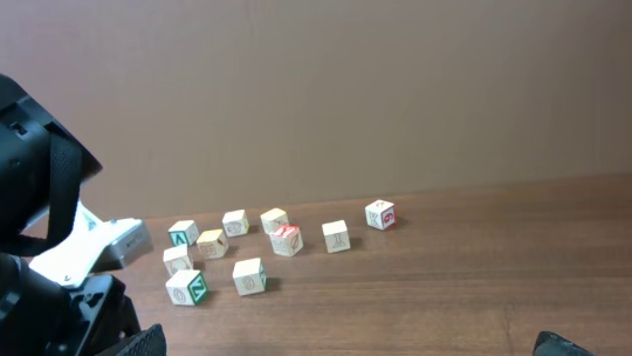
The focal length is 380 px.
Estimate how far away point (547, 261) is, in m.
0.40
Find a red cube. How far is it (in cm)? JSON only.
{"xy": [287, 238], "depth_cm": 49.2}
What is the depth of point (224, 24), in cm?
54.6
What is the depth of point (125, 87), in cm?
60.9
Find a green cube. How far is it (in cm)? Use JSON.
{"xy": [181, 234], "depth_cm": 57.0}
